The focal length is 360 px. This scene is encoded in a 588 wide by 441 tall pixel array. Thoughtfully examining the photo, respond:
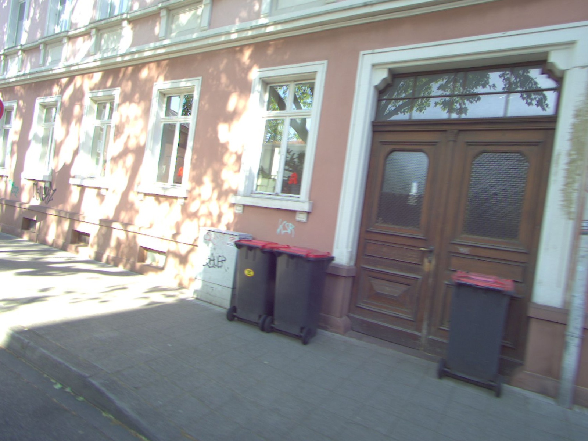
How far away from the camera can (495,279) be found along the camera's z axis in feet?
13.4

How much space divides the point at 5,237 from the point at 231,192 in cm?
752

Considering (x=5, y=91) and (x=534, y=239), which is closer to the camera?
(x=534, y=239)

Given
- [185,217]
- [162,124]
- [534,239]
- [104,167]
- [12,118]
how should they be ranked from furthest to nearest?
[12,118], [104,167], [162,124], [185,217], [534,239]

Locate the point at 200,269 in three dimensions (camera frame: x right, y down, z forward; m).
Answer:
(-1.45, 0.73, 5.64)

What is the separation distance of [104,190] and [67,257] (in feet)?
5.27

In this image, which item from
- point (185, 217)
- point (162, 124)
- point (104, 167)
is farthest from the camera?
point (104, 167)

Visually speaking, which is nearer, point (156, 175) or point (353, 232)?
point (353, 232)

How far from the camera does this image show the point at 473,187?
4.35m

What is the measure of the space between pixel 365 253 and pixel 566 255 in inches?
87.2

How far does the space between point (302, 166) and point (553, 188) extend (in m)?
3.32

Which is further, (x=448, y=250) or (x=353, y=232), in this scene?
(x=353, y=232)

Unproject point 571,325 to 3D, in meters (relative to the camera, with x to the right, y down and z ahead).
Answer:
(2.64, 0.96, 3.39)

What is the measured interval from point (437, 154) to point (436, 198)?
1.73ft

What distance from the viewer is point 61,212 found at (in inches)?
343

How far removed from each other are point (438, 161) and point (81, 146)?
791cm

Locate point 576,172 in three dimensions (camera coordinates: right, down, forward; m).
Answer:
(2.81, -0.46, 3.58)

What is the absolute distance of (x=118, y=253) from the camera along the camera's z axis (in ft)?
24.2

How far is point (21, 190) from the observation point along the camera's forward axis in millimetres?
9991

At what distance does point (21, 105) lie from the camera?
34.0 feet

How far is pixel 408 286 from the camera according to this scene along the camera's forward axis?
15.1 feet

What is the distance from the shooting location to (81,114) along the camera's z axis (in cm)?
864

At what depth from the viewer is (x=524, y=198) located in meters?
4.02
